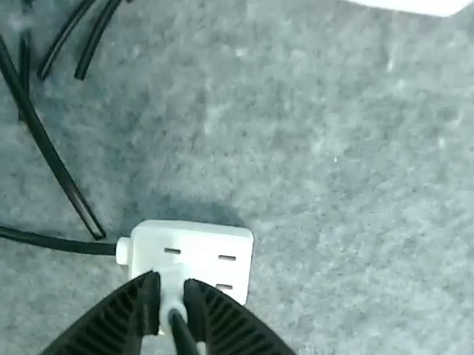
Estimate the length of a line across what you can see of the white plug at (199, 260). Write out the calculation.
Physical size ≈ 5.6 cm
Opposite edges: (117, 249), (249, 267)
Size in the image = sqrt((249 - 117)^2 + (267 - 249)^2) = 133 px
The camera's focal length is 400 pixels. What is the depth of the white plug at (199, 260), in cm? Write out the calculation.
Depth = focal length * physical size / size in the image = 400 * 5.6 / 133 = 16.8 cm
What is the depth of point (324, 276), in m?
0.17
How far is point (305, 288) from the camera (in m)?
0.17
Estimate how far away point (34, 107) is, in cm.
16.9
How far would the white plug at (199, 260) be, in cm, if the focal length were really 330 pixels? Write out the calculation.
Depth = focal length * physical size / size in the image = 330 * 5.6 / 133 = 13.9 cm
